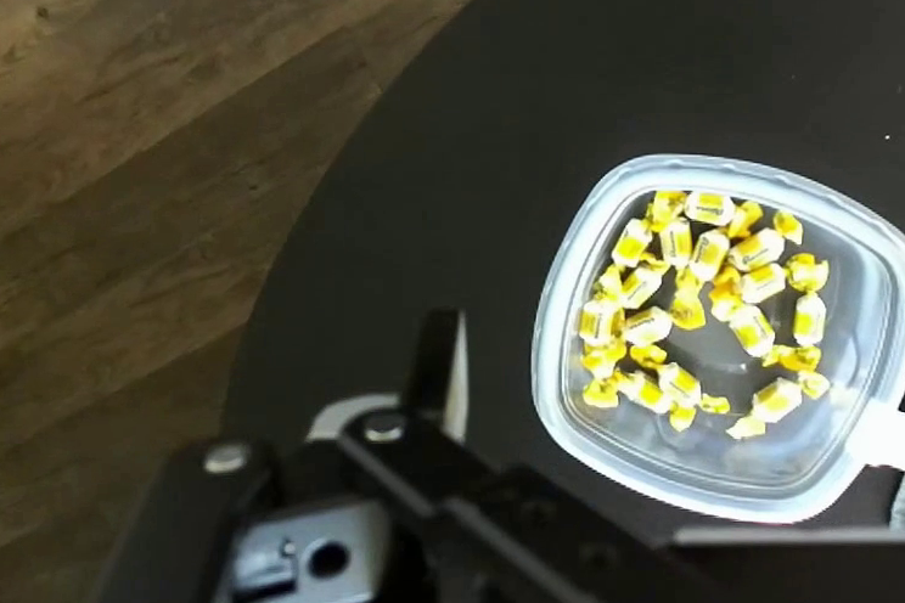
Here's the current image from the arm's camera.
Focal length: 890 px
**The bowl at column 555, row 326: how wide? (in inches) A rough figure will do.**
It measures about 7 in.

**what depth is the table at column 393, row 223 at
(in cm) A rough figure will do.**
Around 50 cm.

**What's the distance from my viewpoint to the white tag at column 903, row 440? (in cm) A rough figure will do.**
Somewhere near 47 cm.

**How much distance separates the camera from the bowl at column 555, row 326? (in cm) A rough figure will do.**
It's roughly 44 cm from the lens.

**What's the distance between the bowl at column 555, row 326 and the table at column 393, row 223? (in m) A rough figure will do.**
~0.12 m

